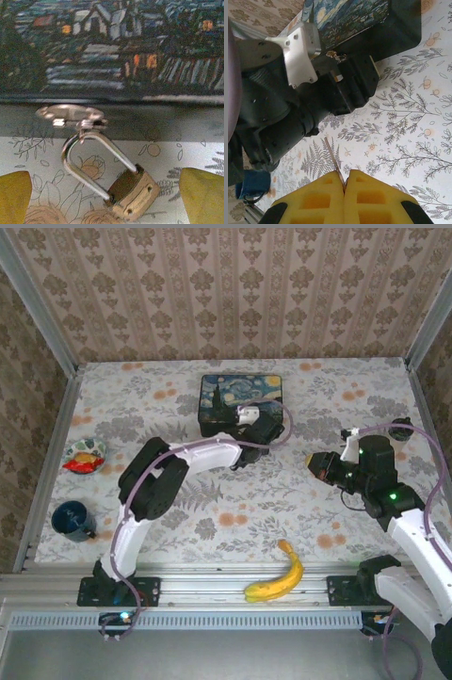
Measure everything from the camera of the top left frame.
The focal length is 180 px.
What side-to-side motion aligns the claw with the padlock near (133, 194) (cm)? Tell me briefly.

1.6 centimetres right, approximately.

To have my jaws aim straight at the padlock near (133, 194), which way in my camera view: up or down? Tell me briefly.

Shift down.

